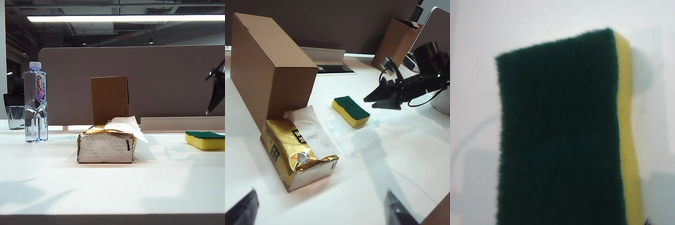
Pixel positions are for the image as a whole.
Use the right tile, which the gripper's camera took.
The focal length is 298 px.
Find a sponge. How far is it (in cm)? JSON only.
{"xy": [564, 150], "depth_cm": 14.7}
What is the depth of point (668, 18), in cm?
16.0
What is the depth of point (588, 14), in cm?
18.2
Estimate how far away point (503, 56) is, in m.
0.170
